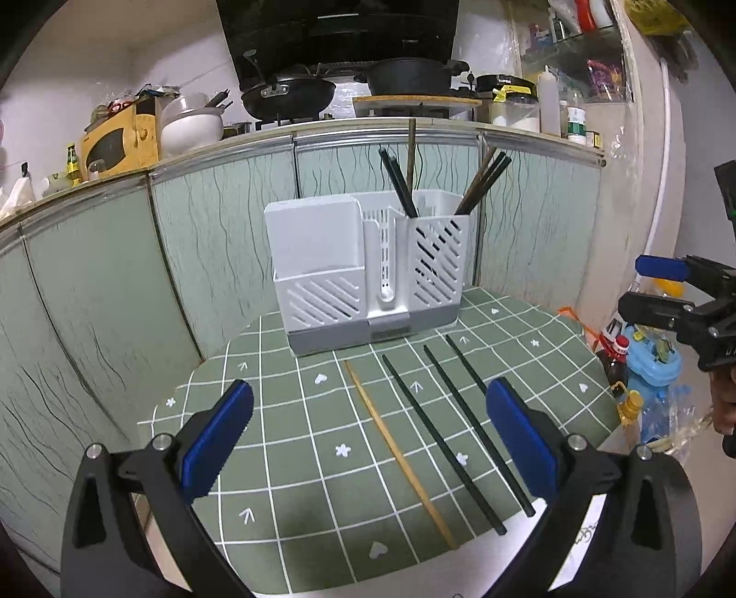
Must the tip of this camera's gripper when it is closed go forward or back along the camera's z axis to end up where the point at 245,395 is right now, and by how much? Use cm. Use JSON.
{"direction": "back", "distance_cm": 2.9}

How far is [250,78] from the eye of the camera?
825 mm

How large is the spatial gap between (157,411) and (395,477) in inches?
11.10

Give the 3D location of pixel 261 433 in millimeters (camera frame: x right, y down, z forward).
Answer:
(-107, 129, 250)

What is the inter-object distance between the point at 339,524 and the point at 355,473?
0.051 meters

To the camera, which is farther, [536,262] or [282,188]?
[536,262]

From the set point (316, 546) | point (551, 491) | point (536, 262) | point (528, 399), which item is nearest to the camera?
point (551, 491)

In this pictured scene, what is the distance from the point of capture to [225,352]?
1.167 feet

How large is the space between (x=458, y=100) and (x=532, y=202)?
0.373 meters

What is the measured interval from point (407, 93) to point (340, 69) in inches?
17.10

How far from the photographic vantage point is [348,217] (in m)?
0.303

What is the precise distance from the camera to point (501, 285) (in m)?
0.747

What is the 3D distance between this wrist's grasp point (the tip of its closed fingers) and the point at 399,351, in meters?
0.228

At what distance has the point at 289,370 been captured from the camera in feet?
1.088

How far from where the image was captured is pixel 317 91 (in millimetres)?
691

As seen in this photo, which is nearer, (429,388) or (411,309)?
(429,388)

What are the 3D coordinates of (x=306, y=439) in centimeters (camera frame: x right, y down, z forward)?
(-5.9, 12.9, 24.6)

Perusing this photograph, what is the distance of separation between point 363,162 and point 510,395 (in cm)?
62.8

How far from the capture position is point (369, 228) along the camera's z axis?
303mm

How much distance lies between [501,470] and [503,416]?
0.167m

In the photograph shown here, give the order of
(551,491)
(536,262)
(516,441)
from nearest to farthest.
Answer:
(551,491) < (516,441) < (536,262)

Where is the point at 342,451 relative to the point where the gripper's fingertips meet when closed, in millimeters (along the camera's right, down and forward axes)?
(-23, 99, 105)

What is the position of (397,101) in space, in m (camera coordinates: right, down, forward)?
(0.088, -0.605, 0.682)

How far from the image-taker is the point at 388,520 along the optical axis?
0.575 ft

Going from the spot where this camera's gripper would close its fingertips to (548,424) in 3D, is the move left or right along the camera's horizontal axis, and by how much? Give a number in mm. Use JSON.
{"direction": "right", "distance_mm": 58}

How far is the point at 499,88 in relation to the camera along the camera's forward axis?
0.702m

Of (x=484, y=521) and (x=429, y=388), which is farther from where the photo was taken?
(x=429, y=388)
